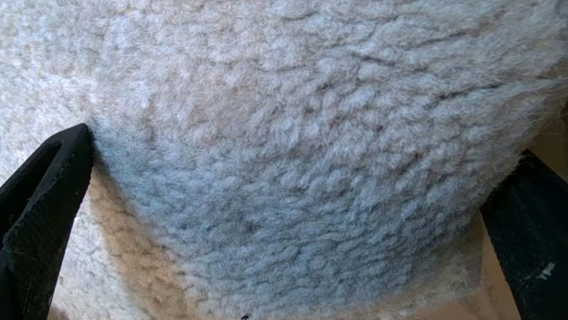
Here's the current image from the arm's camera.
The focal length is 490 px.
Can you tell if the point at column 4, row 115 is more than 10 cm away from the camera? Answer: yes
distance from camera to the point at column 158, row 287 in centimetres? Just the number. Answer: 18.0
distance camera the point at column 105, row 250
Report lengths in centimetres. Just the number. Answer: 17.7
How much distance separates the camera from the point at column 129, row 281 in centimetres? Just the number. Answer: 17.8
Let me know the depth of the point at column 204, row 318. Report lengths in centimetres. Just the number. Answer: 18.4
how far the point at column 204, row 318 from the point at column 158, row 287
Report lengths in centimetres. Just the number. Answer: 2.1
Quick check: how far is the point at column 4, row 115 from the point at column 129, row 281 in centimetres? Just the number. Answer: 7.6
